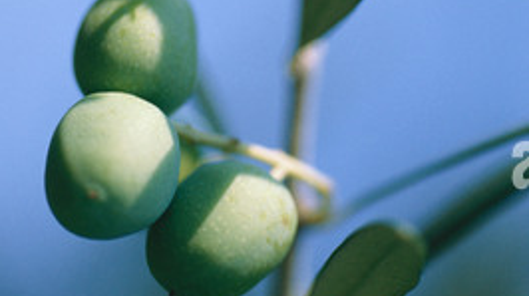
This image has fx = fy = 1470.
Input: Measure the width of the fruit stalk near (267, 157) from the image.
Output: 2 millimeters
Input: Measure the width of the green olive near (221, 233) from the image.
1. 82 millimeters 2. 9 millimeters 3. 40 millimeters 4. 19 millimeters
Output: 4
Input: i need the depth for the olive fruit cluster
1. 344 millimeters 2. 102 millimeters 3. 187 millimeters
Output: 3
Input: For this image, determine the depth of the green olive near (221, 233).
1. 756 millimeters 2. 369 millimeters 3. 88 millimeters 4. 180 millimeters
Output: 4
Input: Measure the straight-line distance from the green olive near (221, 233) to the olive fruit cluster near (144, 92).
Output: 21 millimeters
